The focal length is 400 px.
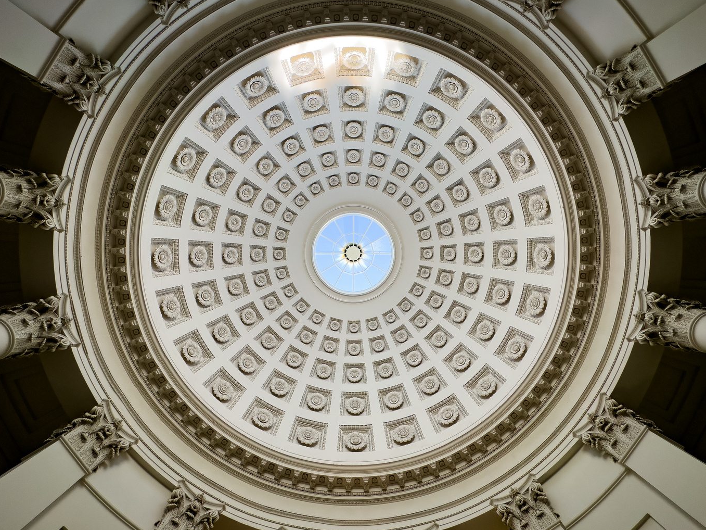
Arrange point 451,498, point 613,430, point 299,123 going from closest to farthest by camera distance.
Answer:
point 613,430
point 451,498
point 299,123

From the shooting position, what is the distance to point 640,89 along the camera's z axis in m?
9.88

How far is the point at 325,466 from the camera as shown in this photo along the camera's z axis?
16.6 metres

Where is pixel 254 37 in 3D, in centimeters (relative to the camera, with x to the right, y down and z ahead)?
(-315, -729, 1286)

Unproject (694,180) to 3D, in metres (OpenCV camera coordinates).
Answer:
(8.43, -2.09, 9.81)

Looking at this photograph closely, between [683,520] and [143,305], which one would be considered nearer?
[683,520]

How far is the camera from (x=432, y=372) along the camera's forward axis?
823 inches

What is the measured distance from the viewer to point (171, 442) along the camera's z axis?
1511cm

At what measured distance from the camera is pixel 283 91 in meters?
16.3

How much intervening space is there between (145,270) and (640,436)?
58.4 ft

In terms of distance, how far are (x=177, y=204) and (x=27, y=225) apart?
5957mm

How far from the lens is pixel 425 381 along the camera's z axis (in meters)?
20.7

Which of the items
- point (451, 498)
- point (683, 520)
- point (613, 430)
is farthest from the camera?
point (451, 498)

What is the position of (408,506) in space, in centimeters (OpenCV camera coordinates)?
(215, 937, 1554)

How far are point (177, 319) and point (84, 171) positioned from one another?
7.51 m

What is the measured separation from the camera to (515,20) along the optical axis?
38.8 ft

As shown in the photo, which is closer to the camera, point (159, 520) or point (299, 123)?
point (159, 520)

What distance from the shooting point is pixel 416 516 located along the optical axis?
14.9 m

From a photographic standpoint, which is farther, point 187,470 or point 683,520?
point 187,470

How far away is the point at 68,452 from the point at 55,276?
518 centimetres

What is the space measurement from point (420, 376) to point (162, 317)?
12835 millimetres

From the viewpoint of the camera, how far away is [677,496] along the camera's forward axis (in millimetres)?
10717

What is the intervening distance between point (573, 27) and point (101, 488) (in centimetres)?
1923
